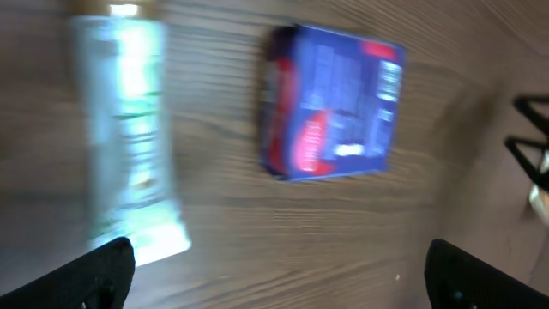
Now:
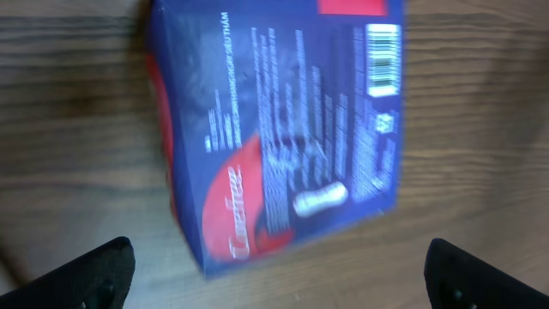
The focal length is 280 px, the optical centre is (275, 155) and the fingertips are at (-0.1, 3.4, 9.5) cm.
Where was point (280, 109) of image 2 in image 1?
[339, 96]
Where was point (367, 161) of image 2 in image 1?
[375, 135]
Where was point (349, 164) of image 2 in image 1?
[366, 134]
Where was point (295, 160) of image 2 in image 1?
[343, 124]
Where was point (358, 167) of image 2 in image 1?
[371, 138]
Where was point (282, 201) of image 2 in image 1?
[332, 145]
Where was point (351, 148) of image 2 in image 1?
[369, 125]
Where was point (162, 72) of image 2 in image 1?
[296, 67]
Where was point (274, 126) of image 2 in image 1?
[336, 104]
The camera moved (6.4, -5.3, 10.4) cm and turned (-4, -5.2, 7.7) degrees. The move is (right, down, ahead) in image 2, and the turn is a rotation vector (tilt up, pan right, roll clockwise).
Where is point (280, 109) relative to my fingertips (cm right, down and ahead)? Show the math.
In image 1: (339, 96)
Lens distortion: small
Without the rotation = (339, 96) rotated by (4, 5.2, -7.7) degrees = (357, 63)
Shift in x = 357 − 280 = 77 px
Pixels from centre = 357 − 275 = 82 px
Depth = (focal length × move right − pixels from centre × move ahead) ÷ shift = (280 × 6.4 − 82 × 10.4) ÷ 77 = (1792 − 852.8) ÷ 77 = 939.2 ÷ 77 = 12.2 cm
Right of the camera = (x − centre x) × depth ÷ focal length = (280 − 275) × 12.2 ÷ 280 = 0.2 cm
Down from the camera = (y − centre y) × depth ÷ focal length = (109 − 155) × 12.2 ÷ 280 = -2.0 cm
From the fingertips = (right, down, depth) − fingertips = (0.2, -2.0, 12.2) − (-0.1, 3.4, 9.5) = (0.3, -5.4, 2.7) cm
Between the fingers? no
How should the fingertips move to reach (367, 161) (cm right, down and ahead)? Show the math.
In image 1: (375, 135)
Lens distortion: small
Without the rotation = (375, 135) rotated by (4, 5.2, -7.7) degrees = (401, 98)
Shift in y = 98 − 161 = -63 px
Pixels from centre = 98 − 155 = -57 px
Depth = (focal length × move down − pixels from centre × move ahead) ÷ shift = (280 × (-5.3) − (-57) × 10.4) ÷ (-63) = (-1484 − (-592.8)) ÷ (-63) = -891.2 ÷ (-63) = 14.1 cm
Right of the camera = (x − centre x) × depth ÷ focal length = (367 − 275) × 14.1 ÷ 280 = 4.6 cm
Down from the camera = (y − centre y) × depth ÷ focal length = (161 − 155) × 14.1 ÷ 280 = 0.3 cm
From the fingertips = (right, down, depth) − fingertips = (4.6, 0.3, 14.1) − (-0.1, 3.4, 9.5) = (4.7, -3.1, 4.6) cm
Between the fingers? no
